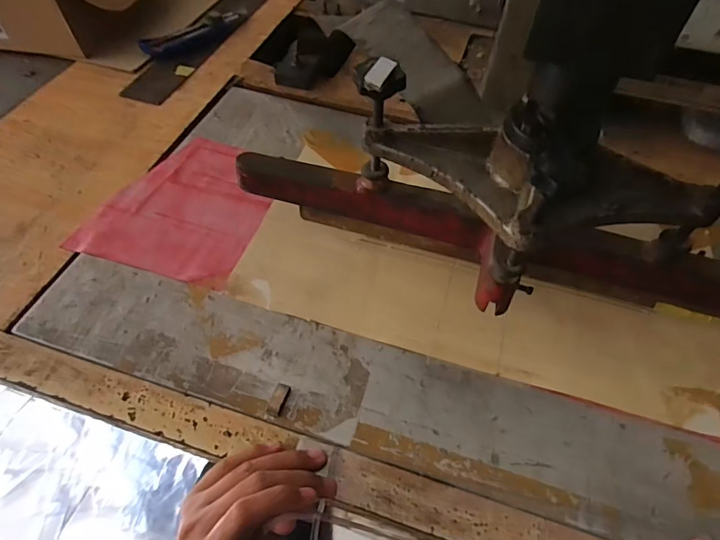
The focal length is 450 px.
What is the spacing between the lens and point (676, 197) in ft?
1.01

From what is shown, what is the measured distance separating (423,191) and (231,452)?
0.837ft

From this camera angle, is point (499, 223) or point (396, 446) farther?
point (396, 446)

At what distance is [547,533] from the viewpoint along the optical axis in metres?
0.31

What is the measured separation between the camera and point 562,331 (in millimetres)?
401

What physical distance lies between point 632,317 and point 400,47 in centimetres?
32.3

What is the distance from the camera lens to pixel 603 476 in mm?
327

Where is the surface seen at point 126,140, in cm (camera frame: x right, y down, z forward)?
(-28.1, -15.4, 54.9)

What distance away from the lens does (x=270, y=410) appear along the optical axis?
1.132 ft

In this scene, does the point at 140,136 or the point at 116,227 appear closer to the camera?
the point at 116,227

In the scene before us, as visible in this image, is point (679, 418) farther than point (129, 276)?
No

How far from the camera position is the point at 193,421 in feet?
1.13

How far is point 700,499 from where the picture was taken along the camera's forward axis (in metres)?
0.32

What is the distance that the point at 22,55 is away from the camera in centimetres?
67.4

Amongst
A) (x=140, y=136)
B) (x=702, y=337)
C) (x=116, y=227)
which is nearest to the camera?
(x=702, y=337)

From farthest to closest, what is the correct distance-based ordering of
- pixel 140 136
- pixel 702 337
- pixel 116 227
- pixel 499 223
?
1. pixel 140 136
2. pixel 116 227
3. pixel 702 337
4. pixel 499 223

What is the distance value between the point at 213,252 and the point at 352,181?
156 mm

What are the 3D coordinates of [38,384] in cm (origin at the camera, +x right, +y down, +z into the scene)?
(-25.7, 9.2, 35.9)

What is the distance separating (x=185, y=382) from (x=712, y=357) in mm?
447

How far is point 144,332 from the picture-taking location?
0.39 m

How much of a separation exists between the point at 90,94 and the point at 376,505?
0.61m

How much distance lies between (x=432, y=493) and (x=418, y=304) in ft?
0.52

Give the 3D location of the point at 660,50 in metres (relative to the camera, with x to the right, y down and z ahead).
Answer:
(0.151, -0.109, 0.228)
